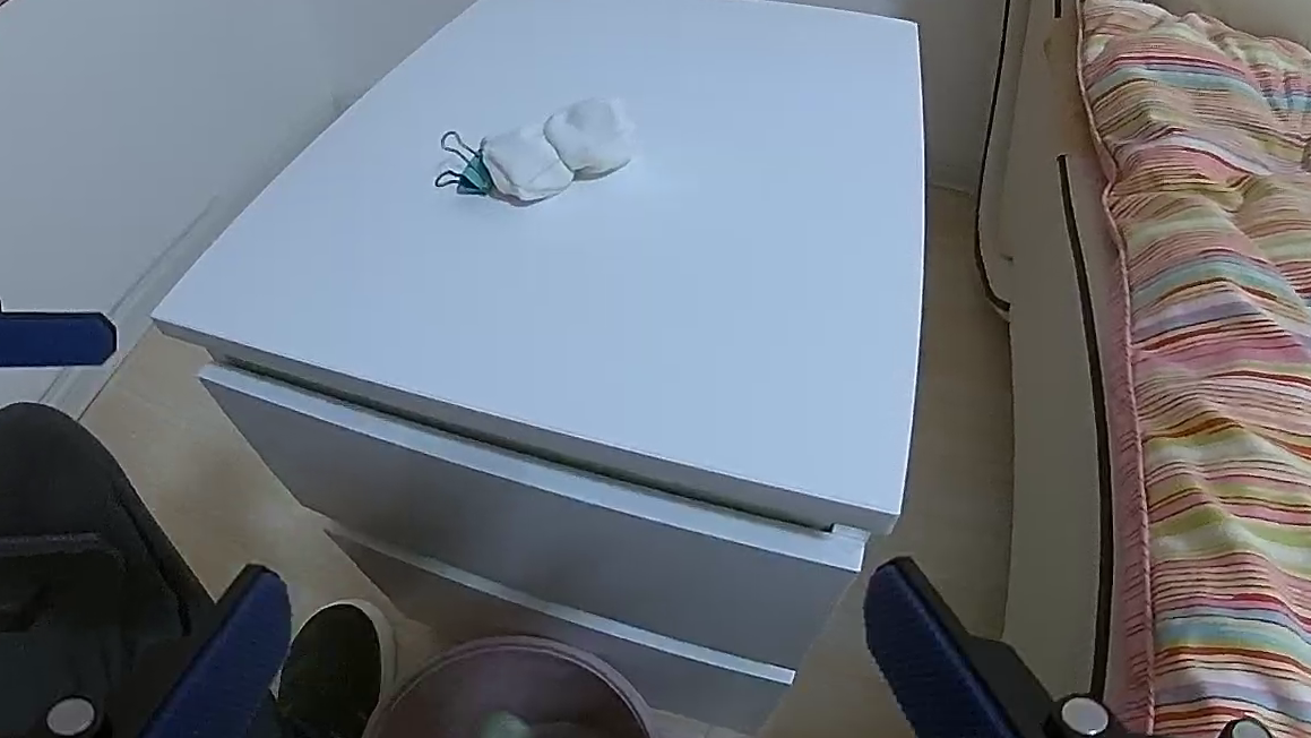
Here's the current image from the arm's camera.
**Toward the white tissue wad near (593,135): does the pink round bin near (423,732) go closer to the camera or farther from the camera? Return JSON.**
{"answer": "closer"}

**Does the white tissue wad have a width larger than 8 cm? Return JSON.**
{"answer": false}

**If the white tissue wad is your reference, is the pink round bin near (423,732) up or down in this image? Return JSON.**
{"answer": "down"}

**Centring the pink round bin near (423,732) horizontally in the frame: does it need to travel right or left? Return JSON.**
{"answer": "right"}

